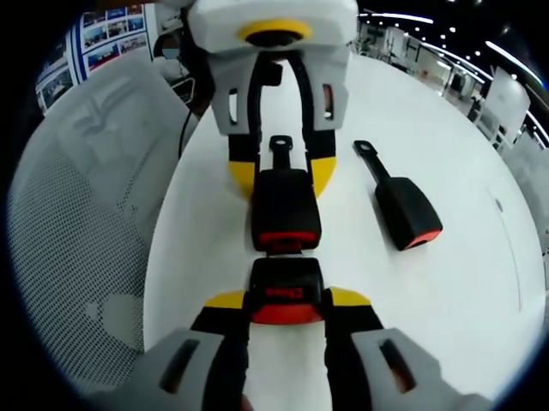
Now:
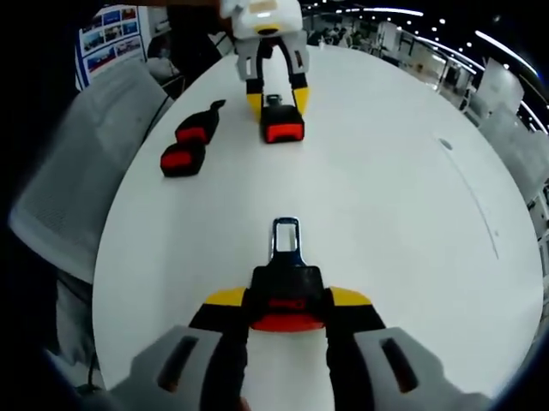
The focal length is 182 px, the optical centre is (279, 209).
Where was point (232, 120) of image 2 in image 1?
hidden
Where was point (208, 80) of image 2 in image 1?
hidden
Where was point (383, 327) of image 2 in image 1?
on the gripper
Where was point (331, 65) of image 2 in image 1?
[378, 84]
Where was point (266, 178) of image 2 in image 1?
[403, 311]
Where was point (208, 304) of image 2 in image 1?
on the gripper
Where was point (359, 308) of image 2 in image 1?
on the gripper
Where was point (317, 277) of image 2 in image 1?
on the gripper
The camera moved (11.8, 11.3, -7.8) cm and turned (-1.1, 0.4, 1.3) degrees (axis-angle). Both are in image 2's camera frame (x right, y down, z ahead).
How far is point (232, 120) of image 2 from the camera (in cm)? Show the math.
In image 1: hidden, so can't triangulate
Depth ≈ 25.7 cm
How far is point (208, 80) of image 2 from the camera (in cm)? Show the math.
In image 1: hidden, so can't triangulate
Depth ≈ 41.0 cm
